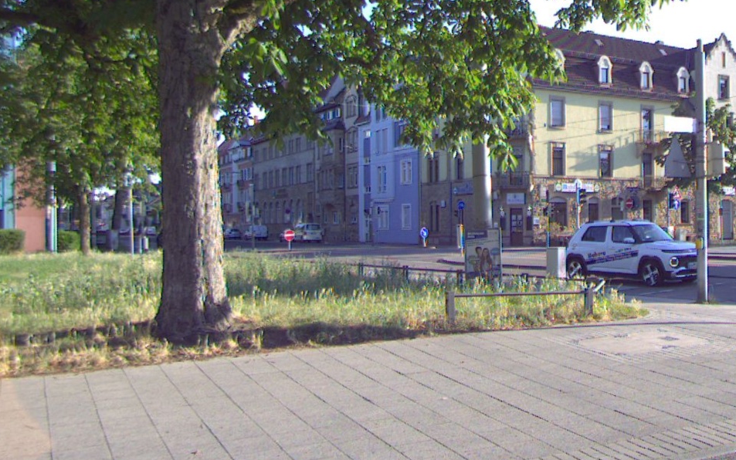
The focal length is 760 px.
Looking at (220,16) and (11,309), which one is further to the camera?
(11,309)

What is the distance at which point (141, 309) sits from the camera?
8918 millimetres

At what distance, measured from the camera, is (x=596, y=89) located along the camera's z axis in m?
56.6

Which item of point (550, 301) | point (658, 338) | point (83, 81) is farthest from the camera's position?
point (83, 81)

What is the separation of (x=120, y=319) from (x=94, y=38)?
471cm

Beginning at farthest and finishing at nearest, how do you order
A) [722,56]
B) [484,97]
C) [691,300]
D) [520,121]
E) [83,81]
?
[722,56]
[520,121]
[83,81]
[691,300]
[484,97]

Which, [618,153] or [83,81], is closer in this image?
[83,81]

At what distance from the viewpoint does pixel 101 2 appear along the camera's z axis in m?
9.06

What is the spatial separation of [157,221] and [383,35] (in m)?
5.68

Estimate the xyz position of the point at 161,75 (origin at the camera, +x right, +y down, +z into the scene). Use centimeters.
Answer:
(-204, -152, 822)

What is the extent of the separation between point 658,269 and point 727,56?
173ft

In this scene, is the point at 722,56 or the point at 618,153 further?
the point at 722,56

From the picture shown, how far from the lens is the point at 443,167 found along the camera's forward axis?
6201cm

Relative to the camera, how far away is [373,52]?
12194 millimetres

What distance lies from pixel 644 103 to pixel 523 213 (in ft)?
47.8

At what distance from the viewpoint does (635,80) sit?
191 feet

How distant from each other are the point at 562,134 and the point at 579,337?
49.9m

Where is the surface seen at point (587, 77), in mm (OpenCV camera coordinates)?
(16895, -11330, 56572)

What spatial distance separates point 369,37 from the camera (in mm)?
12421

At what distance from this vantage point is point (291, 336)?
8243 millimetres

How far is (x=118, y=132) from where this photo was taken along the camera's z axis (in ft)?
44.1

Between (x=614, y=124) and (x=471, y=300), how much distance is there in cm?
5159

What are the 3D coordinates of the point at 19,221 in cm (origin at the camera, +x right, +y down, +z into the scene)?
(-1839, -49, 4538)
